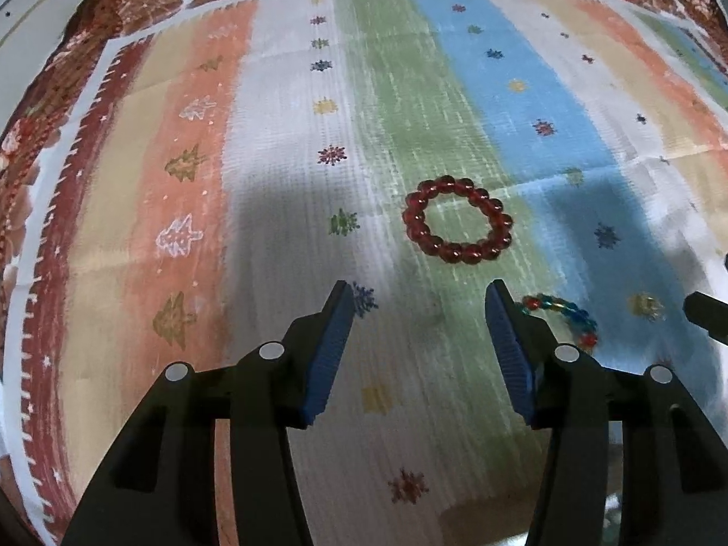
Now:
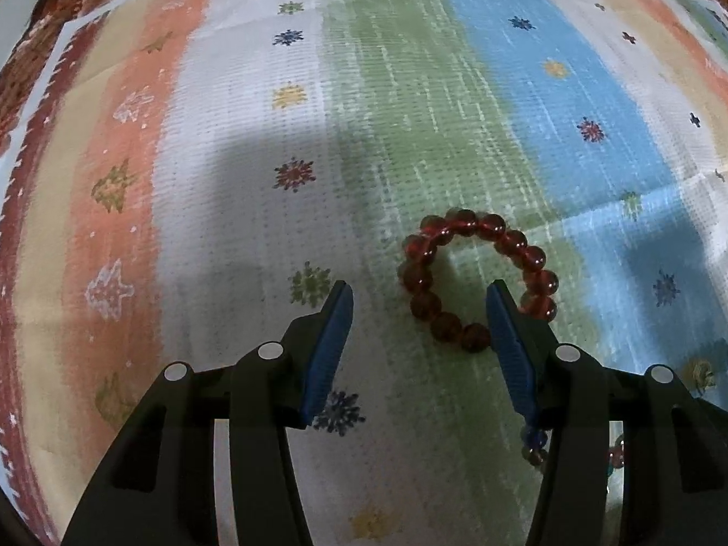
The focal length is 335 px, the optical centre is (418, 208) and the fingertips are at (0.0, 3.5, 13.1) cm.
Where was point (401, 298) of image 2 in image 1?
[404, 230]
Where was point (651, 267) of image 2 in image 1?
[592, 220]
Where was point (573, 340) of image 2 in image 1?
[527, 266]
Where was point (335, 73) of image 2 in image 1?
[357, 92]
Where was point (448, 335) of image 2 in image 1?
[434, 250]
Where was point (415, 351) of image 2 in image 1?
[413, 262]
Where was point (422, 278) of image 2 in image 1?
[418, 216]
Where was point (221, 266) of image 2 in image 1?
[278, 214]
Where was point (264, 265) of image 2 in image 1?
[310, 211]
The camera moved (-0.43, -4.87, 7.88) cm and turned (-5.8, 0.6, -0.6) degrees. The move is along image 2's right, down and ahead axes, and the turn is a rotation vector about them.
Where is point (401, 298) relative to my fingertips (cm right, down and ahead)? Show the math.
Match in image 1: (404, 230)
Lens distortion: small
Corrected for the turn = (404, 230) rotated by (5.8, -0.6, 0.6) degrees = (400, 196)
Parallax in y = 196 − 298 = -102 px
Pixels from centre = 196 − 208 = -12 px
Depth = (focal length × move down − pixels from centre × move ahead) / parallax = (335 × (-4.87) − (-12) × 7.88) / (-102) = (-1631.45 − (-94.56)) / (-102) = -1536.89 / (-102) = 15.1 cm
Right of the camera = (x − centre x) × depth / focal length = (401 − 418) × 15.1 / 335 = -0.8 cm
Down from the camera = (y − centre y) × depth / focal length = (298 − 208) × 15.1 / 335 = 4.1 cm
From the fingertips = (right, down, depth) − fingertips = (-0.8, 4.1, 15.1) − (0.0, 3.5, 13.1) = (-0.8, 0.6, 2.0) cm
Would the fingertips close on that exact spot? no
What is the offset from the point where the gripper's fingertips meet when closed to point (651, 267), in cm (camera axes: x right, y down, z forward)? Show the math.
Match in image 1: (592, 220)
Lens distortion: too large to triangulate
Estimated depth ≈ 16.3 cm
Right of the camera ≈ 13.9 cm
Down from the camera ≈ 3.5 cm
From the fingertips = (right, down, depth) − fingertips = (13.9, 3.5, 16.3) − (0.0, 3.5, 13.1) = (13.9, 0.0, 3.2) cm
Would the fingertips close on that exact spot? no
